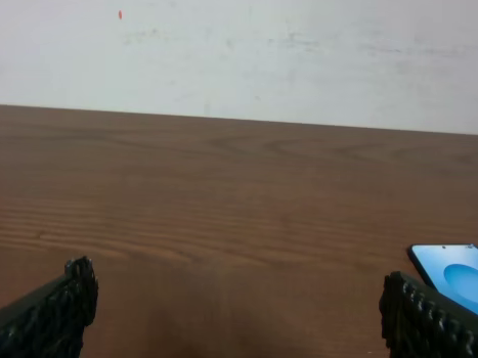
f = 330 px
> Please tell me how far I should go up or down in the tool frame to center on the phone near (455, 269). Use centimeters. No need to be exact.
The gripper's vertical error to the phone near (455, 269), expressed in its own frame, is 15 cm down.
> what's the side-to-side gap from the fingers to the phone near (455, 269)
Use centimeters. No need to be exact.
Measured left/right from the fingertips, the phone near (455, 269) sits 21 cm to the right.
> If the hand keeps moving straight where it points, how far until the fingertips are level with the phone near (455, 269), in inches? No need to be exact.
Projected onto the approach axis, the distance from the fingertips to the phone near (455, 269) comes to 7 in.
